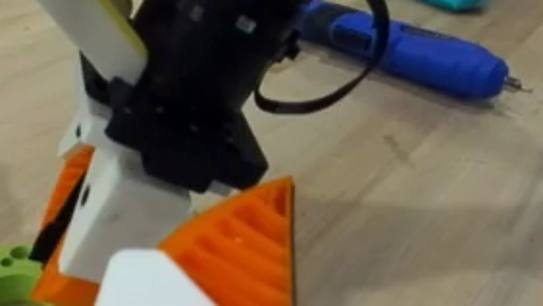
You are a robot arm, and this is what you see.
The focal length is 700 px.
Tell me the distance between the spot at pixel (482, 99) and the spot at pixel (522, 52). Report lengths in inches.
4.9 inches
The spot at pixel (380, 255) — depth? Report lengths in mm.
420 millimetres
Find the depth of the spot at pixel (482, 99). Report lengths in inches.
23.5 inches
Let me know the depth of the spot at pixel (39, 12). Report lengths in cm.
62.8 centimetres
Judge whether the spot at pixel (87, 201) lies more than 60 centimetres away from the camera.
no
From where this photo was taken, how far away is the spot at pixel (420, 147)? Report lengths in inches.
20.6 inches
